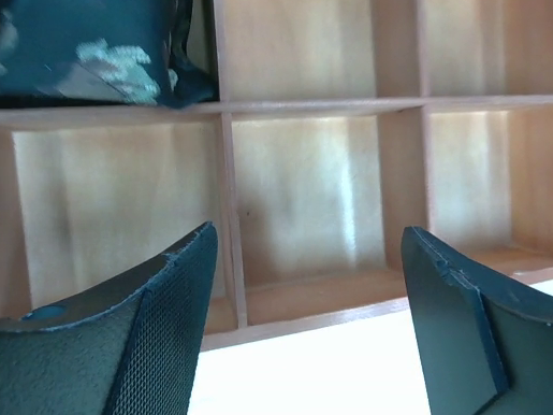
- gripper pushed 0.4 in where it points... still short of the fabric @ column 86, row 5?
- yes
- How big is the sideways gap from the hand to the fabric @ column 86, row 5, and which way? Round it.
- Best guess: 0.06 m left.
